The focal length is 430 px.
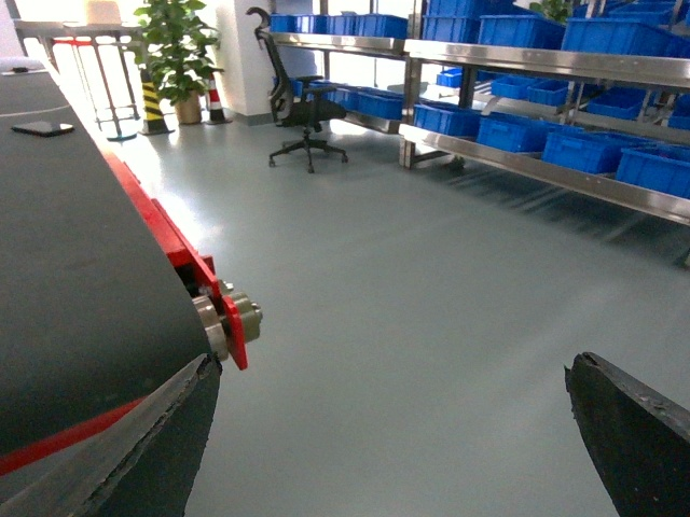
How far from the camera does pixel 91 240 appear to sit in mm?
625

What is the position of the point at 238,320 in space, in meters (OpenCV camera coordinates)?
(-0.130, 0.060, 0.492)

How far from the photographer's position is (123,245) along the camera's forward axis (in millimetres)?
614

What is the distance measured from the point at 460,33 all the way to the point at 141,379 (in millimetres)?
2677

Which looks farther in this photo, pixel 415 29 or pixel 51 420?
pixel 415 29

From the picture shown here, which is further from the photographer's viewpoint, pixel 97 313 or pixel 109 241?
pixel 109 241

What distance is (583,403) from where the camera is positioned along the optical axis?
0.313 feet

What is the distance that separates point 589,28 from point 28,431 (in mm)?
2513

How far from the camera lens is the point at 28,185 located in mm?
821

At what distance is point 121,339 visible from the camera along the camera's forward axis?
44.9cm

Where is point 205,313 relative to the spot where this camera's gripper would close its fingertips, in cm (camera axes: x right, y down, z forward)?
(-17.9, 3.0, 39.8)

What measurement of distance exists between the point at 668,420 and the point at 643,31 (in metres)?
2.480

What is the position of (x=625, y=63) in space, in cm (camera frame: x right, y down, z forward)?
(119.9, -90.6, 190.6)

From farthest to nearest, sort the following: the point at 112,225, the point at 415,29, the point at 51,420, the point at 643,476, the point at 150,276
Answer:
the point at 415,29, the point at 112,225, the point at 150,276, the point at 51,420, the point at 643,476

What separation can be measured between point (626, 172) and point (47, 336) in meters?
2.365

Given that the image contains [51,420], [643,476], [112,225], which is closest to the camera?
[643,476]

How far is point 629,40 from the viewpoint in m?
1.926

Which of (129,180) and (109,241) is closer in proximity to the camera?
(109,241)

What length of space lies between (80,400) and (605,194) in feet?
7.740

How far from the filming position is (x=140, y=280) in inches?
20.86

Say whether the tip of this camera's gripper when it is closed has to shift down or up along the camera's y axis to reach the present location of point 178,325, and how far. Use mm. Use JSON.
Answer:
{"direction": "down", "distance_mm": 41}

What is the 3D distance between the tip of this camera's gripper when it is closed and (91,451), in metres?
0.061

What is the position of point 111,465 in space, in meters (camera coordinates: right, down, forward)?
(-0.037, 0.030, 0.066)

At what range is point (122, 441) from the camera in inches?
2.79

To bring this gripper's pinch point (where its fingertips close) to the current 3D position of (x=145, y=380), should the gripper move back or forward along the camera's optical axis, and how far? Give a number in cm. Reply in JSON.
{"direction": "forward", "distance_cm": 35.4}

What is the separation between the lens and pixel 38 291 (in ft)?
1.674

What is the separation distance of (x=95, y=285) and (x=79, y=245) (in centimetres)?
13.5
